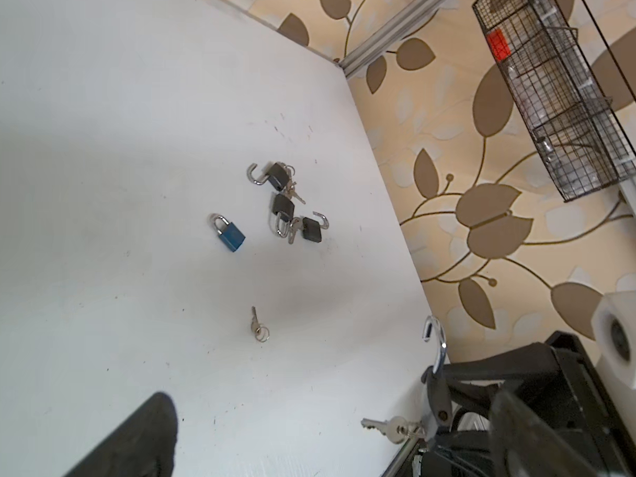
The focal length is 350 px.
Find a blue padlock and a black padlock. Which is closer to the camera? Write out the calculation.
Blue padlock: pixel (229, 235), depth ≈ 39.8 cm
Black padlock: pixel (282, 206), depth ≈ 48.6 cm
Compare the depths: 39.8 < 48.6
Answer: blue padlock
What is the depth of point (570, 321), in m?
0.672
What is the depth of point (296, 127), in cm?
60.7
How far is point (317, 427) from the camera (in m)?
0.406
